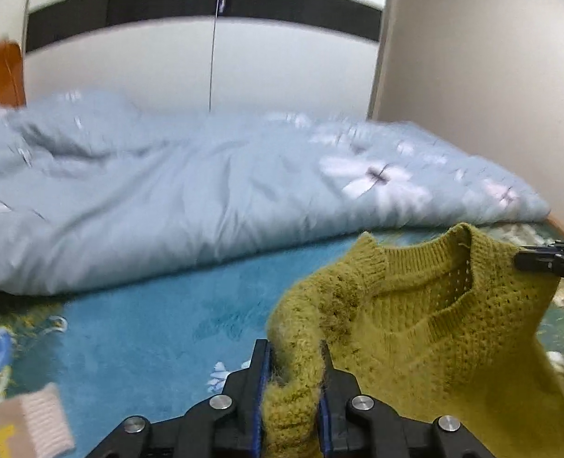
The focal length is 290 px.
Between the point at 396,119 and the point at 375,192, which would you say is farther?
the point at 396,119

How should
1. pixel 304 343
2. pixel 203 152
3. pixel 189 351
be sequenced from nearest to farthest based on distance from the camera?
pixel 304 343 < pixel 189 351 < pixel 203 152

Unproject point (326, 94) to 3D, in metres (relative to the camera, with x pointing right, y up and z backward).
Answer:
(0.268, 0.855, -1.626)

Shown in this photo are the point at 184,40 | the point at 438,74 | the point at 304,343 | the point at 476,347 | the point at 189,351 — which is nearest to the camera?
the point at 304,343

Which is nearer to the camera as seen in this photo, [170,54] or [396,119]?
[170,54]

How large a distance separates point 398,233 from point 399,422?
0.44m

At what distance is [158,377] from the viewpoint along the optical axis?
0.727ft

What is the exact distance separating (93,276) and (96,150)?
356mm

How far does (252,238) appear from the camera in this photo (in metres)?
0.38

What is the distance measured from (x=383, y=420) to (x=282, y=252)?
33.8 cm

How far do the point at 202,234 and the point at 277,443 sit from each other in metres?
0.31

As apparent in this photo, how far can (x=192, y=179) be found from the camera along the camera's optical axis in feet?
1.40

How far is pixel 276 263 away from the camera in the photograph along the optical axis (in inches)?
14.70

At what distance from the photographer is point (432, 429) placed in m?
0.06

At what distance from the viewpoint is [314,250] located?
40.4 cm

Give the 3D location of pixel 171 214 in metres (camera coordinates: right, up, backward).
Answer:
(-0.145, 0.023, -0.353)

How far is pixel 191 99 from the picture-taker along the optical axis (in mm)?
1357

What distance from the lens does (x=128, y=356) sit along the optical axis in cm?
23.4

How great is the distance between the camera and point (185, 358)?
9.62 inches

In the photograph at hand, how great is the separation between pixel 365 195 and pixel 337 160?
107mm

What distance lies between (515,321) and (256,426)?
0.809 feet

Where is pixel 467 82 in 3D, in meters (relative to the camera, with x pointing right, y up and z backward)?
(1.660, 1.431, -1.944)

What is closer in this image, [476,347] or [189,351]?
[476,347]
